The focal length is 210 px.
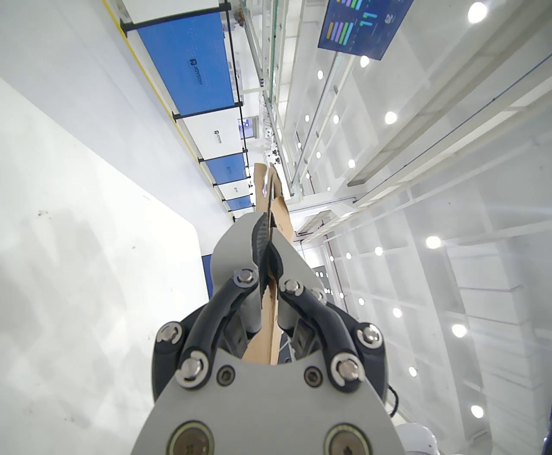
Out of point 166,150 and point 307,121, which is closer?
point 166,150

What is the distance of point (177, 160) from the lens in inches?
119.74

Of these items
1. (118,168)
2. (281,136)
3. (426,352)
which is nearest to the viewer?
(118,168)

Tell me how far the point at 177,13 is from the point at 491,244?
4.646 m

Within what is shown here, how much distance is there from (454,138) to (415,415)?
226.52 inches

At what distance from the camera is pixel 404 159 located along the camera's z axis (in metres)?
3.635

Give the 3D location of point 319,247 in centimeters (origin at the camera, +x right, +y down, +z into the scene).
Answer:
(177.4, 49.8, 723.9)

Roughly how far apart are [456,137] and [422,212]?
56.47 inches

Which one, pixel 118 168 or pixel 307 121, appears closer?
pixel 118 168

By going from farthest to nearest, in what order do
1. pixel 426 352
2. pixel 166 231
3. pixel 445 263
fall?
pixel 426 352
pixel 445 263
pixel 166 231

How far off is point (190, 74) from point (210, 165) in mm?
2138

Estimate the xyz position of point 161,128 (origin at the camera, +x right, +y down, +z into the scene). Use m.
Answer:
(-1.394, -1.351, 2.607)

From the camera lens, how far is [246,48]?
4.506 m

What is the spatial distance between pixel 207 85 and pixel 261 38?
3.260m

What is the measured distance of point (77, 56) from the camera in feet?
3.992

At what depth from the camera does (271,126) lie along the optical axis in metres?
6.022

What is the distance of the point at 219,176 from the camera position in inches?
205.75

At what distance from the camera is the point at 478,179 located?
256.8 cm

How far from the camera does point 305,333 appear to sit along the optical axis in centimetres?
8.3

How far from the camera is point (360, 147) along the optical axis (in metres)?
4.397

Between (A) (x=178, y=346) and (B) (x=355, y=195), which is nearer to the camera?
(A) (x=178, y=346)

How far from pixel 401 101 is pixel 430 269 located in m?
2.884

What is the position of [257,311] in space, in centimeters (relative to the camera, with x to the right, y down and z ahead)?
(-0.5, 3.7, 9.7)
